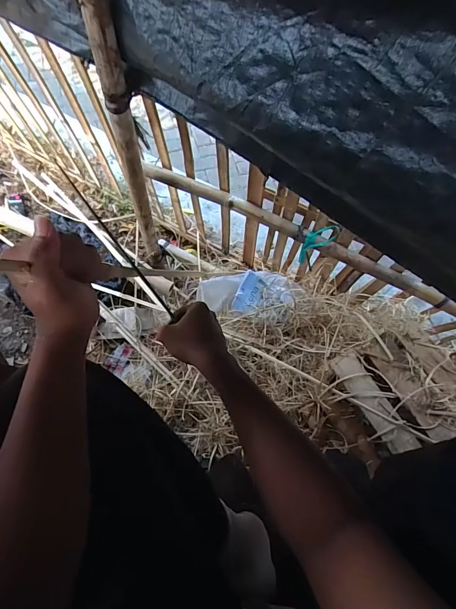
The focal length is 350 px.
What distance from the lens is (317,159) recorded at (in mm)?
500

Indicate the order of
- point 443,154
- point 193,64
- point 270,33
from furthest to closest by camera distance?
point 193,64 → point 270,33 → point 443,154

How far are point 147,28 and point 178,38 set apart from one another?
0.07 metres

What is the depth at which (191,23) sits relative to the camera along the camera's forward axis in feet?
1.72

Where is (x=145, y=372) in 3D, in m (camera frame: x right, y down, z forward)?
(-0.287, 0.239, 1.217)

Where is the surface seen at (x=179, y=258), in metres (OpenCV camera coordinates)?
(-0.189, -0.179, 1.357)

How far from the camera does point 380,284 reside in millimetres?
1009

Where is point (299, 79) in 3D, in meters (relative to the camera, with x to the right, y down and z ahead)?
(0.096, -0.300, 0.465)

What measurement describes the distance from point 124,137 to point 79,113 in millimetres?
375

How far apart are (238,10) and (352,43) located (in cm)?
17.1

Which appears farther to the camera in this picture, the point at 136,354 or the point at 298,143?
the point at 136,354

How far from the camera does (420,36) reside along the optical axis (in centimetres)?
37.4

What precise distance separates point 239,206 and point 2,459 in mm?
801

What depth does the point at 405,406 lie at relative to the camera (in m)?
0.87

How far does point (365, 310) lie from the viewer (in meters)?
1.14

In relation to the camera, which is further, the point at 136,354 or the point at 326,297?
the point at 136,354

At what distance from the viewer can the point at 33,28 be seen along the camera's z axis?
0.79 meters

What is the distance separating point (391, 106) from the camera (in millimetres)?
415

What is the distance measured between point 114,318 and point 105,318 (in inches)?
1.34

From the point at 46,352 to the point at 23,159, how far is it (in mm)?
1586

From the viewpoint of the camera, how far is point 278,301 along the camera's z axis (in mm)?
1194

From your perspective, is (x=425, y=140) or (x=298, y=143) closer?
(x=425, y=140)

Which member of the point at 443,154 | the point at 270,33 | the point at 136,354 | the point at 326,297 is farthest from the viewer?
the point at 136,354
